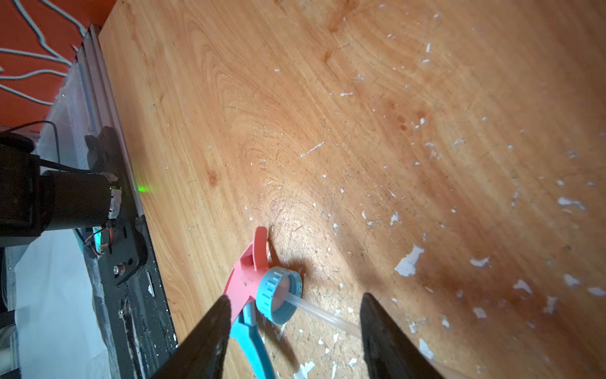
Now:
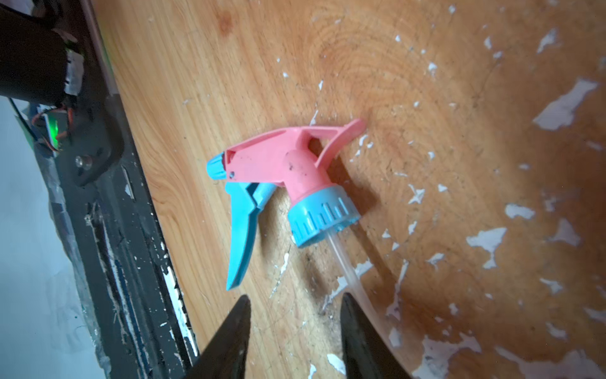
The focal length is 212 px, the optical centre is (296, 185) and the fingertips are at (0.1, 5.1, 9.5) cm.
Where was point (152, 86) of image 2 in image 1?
[167, 214]
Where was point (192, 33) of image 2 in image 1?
[193, 182]
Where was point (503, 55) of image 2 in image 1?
[372, 224]
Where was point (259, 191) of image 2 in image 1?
[246, 315]
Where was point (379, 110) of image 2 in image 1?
[308, 251]
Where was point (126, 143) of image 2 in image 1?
[149, 253]
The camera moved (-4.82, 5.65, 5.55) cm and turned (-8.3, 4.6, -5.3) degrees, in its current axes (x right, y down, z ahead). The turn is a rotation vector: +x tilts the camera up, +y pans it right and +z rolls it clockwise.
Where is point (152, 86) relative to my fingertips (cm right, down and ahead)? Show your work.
Match in image 1: (167, 214)
Lens distortion: small, but non-square pixels can throw off triangulation
Depth by eye ≈ 16.9 cm
Right of the camera ≈ -11.5 cm
Down from the camera ≈ -7.3 cm
Offset = (right, down, depth) - fingertips = (-11.5, -7.3, 16.9) - (0.1, 5.1, 9.5) = (-11.6, -12.4, 7.4) cm
Is that point where the fingertips would close? no
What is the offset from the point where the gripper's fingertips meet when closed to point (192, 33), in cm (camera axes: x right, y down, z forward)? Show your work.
Match in image 1: (193, 182)
Lens distortion: small, but non-square pixels can throw off triangulation
Depth by eye ≈ 15.2 cm
Right of the camera ≈ -7.4 cm
Down from the camera ≈ -10.1 cm
Offset = (right, down, depth) - fingertips = (-7.4, -10.1, 15.2) - (0.1, 5.1, 9.5) = (-7.5, -15.2, 5.7) cm
Is that point where the fingertips would close? no
